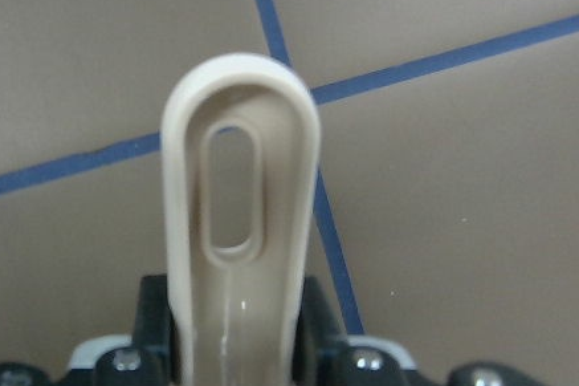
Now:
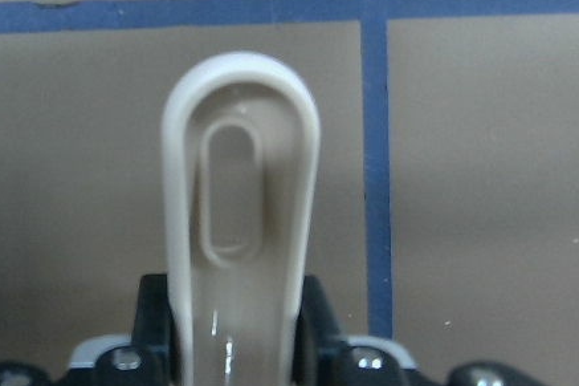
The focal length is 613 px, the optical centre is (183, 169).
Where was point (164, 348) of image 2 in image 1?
on the gripper
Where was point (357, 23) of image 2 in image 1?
hidden
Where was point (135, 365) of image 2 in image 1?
on the gripper
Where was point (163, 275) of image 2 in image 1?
on the gripper
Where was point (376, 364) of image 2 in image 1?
on the gripper
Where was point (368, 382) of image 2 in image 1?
on the gripper
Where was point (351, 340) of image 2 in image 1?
on the gripper
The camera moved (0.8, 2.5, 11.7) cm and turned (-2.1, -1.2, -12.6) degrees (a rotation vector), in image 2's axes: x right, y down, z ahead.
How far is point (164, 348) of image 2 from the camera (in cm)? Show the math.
Same point in image 1: it moves with the camera, so can't triangulate
Depth by eye ≈ 11.8 cm
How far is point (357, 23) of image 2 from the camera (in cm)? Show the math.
Same point in image 1: hidden, so can't triangulate
Depth by eye ≈ 21.7 cm
